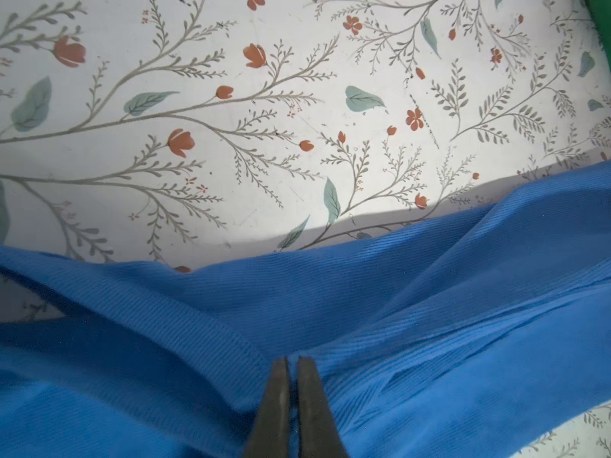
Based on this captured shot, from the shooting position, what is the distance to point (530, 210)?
0.707 ft

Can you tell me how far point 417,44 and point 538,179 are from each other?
14.8cm

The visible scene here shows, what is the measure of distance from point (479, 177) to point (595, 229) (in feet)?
0.376

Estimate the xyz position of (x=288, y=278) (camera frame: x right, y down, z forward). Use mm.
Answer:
(-11, 29, 161)

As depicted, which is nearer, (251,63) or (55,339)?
(55,339)

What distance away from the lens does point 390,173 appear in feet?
0.629

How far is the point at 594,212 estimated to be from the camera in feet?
0.758

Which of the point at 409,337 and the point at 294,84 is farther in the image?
the point at 294,84

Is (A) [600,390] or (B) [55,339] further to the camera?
(A) [600,390]

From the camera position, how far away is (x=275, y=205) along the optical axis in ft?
0.551

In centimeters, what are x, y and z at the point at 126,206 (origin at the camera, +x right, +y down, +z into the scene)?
(-10.4, -1.2, 14.6)

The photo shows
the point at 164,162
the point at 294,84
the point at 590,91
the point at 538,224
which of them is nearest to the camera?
the point at 164,162

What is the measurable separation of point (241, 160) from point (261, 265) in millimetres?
65

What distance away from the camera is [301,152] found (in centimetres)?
17.5

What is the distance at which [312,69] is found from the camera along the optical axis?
18.1 centimetres

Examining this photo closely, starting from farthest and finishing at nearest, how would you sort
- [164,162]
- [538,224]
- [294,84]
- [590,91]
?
[590,91]
[538,224]
[294,84]
[164,162]

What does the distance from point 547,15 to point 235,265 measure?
0.350 m

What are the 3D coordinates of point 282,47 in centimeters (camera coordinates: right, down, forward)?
(-1.7, -11.7, 17.6)

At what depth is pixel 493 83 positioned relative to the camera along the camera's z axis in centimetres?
22.3

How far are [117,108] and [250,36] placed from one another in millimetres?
95

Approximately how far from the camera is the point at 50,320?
132 millimetres

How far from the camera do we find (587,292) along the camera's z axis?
6.78 inches

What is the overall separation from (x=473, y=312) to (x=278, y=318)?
111mm
